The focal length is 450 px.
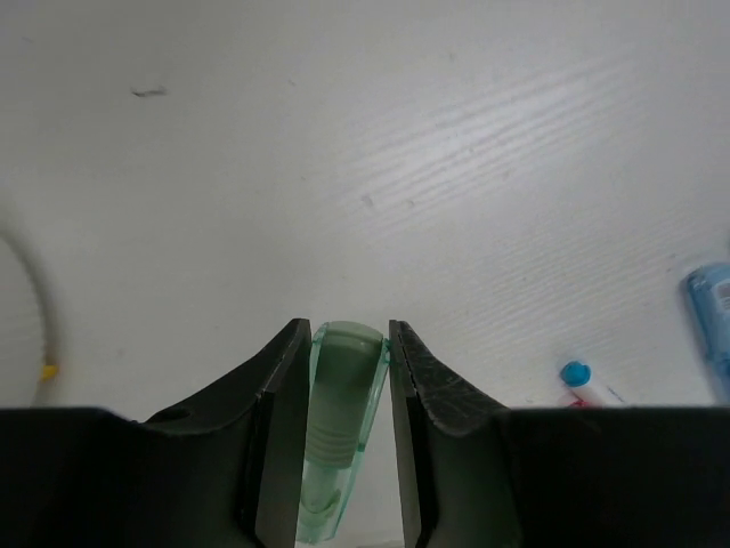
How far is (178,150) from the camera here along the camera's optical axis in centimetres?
21.5

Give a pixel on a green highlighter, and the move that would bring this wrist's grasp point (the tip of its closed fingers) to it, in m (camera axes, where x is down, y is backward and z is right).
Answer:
(338, 422), offset (0.031, 0.002, -0.004)

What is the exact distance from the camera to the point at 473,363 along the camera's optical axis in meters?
0.212

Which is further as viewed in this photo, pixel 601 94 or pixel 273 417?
pixel 601 94

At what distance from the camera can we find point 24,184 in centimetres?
22.0

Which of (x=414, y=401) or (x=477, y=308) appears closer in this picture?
(x=414, y=401)

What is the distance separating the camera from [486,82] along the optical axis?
0.206 metres

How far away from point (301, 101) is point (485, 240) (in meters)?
0.109

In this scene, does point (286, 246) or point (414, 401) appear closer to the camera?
point (414, 401)

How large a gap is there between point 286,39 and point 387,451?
202 millimetres

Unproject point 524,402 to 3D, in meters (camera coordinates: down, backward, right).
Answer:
(0.058, -0.212, 0.074)

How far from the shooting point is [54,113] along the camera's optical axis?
0.217 metres

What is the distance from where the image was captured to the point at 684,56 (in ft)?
0.660

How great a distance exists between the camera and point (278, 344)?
11.8 centimetres

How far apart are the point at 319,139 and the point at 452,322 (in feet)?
0.351

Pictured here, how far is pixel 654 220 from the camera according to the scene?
205mm

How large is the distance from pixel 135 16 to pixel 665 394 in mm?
311

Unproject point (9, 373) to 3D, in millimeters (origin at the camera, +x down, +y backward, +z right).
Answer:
(41, -195, -159)
